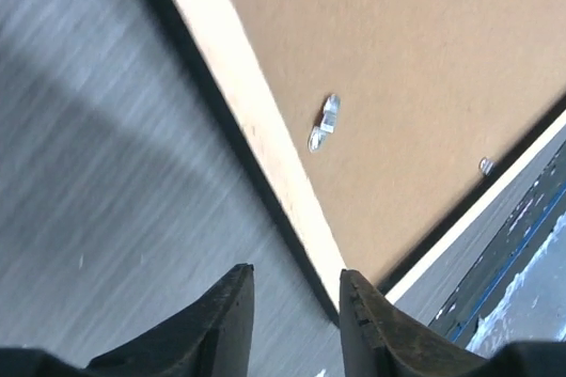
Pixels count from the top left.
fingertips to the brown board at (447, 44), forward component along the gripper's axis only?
around 11.9 centimetres

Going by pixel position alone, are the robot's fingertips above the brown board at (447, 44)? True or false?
false

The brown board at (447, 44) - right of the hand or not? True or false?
true

